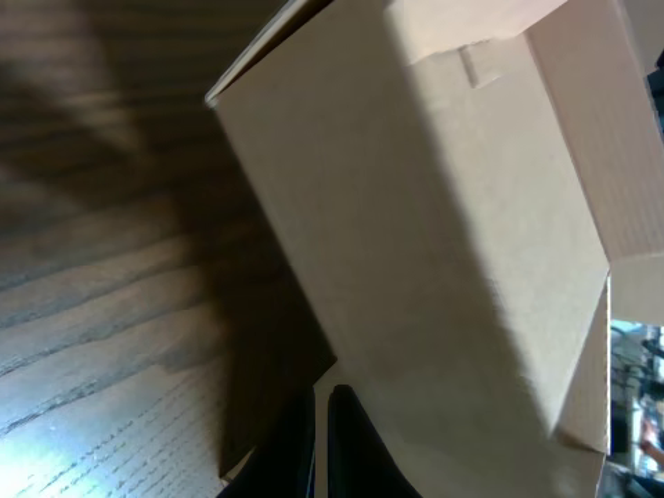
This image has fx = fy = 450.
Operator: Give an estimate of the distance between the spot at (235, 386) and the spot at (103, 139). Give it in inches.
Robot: 4.0 inches
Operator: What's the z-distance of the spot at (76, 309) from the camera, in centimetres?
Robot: 12.3 centimetres
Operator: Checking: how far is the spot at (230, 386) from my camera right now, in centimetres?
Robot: 17.1 centimetres
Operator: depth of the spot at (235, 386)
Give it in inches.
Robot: 6.8 inches
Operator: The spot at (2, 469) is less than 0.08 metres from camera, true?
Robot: No
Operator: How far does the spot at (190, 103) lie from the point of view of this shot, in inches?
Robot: 5.8 inches
